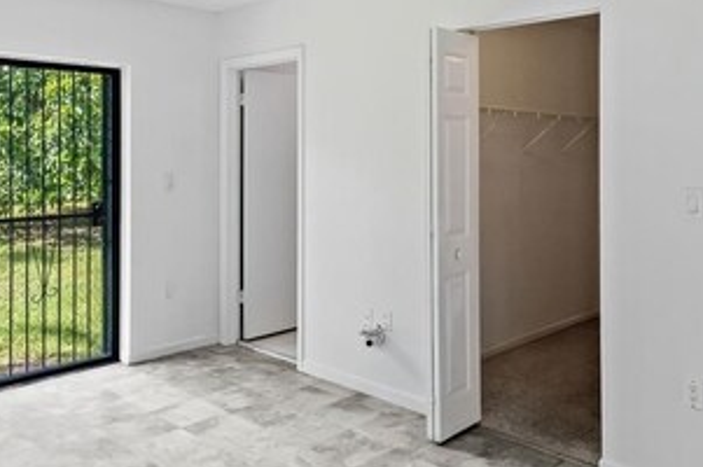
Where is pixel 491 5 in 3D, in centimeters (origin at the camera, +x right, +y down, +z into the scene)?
(72, -119, 346)

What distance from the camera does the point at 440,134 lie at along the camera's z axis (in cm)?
344

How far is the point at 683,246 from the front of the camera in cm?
294

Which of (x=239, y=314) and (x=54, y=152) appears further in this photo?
(x=239, y=314)

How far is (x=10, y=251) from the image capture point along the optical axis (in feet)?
14.0

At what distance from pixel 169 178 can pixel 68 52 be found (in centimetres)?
112

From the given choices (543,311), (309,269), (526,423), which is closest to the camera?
(526,423)

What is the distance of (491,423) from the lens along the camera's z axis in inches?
151

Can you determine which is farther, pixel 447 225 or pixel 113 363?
pixel 113 363

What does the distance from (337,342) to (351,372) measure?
211 mm

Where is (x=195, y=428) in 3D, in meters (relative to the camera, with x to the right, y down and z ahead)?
(-0.84, 1.02, 3.69)

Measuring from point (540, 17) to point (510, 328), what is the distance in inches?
102

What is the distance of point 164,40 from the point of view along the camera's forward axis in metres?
4.74

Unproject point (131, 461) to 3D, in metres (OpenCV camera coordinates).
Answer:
(-1.05, 1.07, 3.31)

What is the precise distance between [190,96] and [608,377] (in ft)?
11.0

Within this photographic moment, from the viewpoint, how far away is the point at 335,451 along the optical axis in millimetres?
3459

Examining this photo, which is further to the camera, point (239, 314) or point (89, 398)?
point (239, 314)

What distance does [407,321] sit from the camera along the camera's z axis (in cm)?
408

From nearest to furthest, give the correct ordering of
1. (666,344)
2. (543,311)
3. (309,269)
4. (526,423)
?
(666,344)
(526,423)
(309,269)
(543,311)

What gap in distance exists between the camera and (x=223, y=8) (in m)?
4.93

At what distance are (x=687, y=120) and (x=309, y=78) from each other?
2385 mm

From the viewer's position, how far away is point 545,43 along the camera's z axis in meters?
5.32

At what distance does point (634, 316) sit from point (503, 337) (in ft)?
6.75
